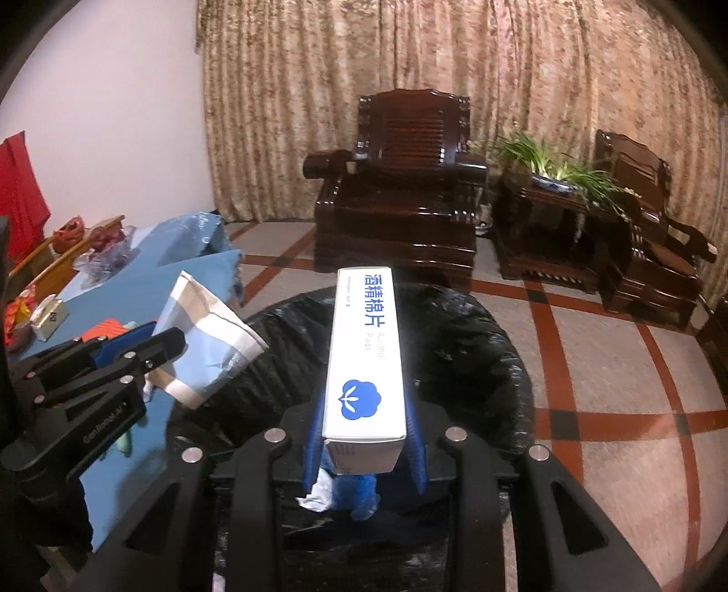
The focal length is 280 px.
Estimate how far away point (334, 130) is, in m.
1.79
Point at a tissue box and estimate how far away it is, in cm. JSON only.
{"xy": [365, 422], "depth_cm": 9.7}
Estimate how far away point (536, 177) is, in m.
1.12
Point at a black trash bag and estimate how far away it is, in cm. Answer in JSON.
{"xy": [461, 362], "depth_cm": 27.9}
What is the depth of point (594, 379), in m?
0.78
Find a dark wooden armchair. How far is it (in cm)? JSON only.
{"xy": [398, 200], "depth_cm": 134.7}
